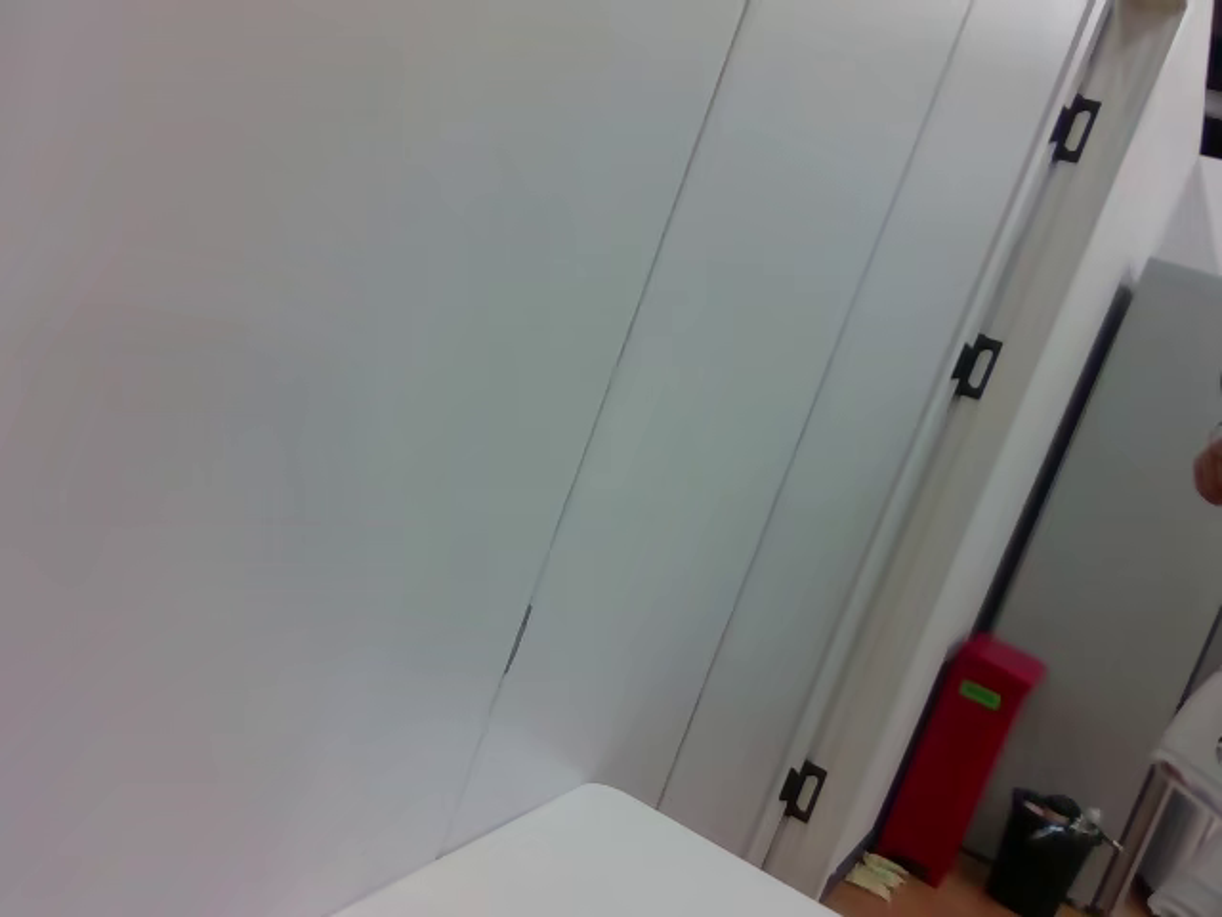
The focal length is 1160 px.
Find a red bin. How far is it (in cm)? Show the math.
Location: (963, 757)
Edges: (903, 864), (1006, 644)
Apparent size = √((1006 − 903)² + (864 − 644)²) = 243 px
Physical size ≈ 62.2 cm
Depth = focal length × physical size ÷ apparent size = 1160 × 62.2 ÷ 243 = 296.9 cm
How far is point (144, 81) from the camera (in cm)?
32.7
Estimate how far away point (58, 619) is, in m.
0.371
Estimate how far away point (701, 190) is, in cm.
66.7
